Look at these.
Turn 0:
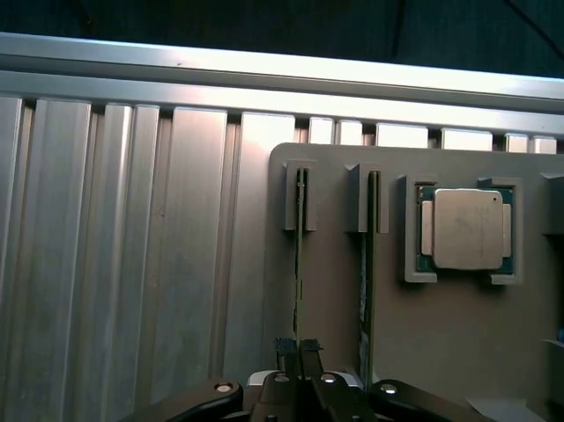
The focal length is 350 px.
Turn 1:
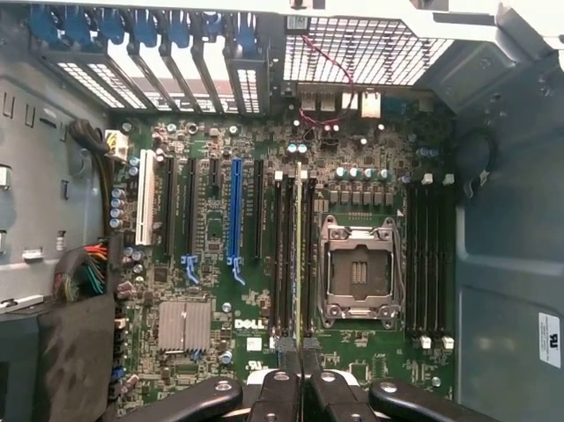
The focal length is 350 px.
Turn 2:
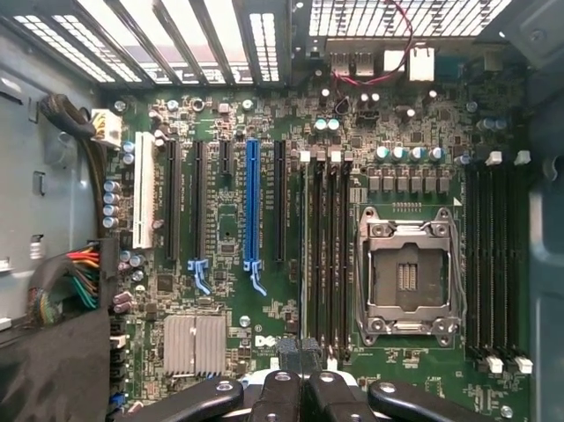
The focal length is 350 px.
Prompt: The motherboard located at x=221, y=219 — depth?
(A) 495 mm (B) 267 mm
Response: (B) 267 mm

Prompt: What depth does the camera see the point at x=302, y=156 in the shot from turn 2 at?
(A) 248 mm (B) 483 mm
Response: (A) 248 mm

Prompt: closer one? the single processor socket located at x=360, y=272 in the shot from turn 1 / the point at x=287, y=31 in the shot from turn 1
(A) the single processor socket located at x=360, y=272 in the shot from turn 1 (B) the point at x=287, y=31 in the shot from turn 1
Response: (B) the point at x=287, y=31 in the shot from turn 1

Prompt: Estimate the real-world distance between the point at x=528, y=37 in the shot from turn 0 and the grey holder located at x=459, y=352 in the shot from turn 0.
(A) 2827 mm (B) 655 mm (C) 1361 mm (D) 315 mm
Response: (C) 1361 mm

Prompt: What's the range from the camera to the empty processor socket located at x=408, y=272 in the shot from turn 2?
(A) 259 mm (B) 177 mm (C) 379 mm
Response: (A) 259 mm

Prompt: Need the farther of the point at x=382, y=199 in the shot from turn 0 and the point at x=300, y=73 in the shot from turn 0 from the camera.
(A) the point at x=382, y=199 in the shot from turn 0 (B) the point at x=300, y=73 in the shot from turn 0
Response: (B) the point at x=300, y=73 in the shot from turn 0

